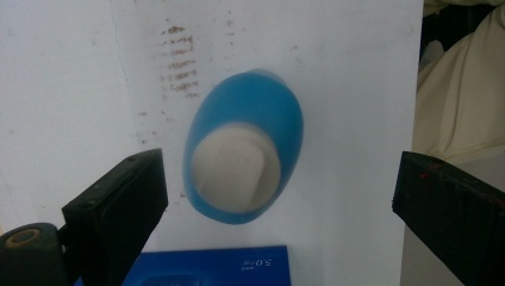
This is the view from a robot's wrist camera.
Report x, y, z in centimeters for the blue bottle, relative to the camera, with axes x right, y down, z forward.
(-0.2, -0.4, 9.2)
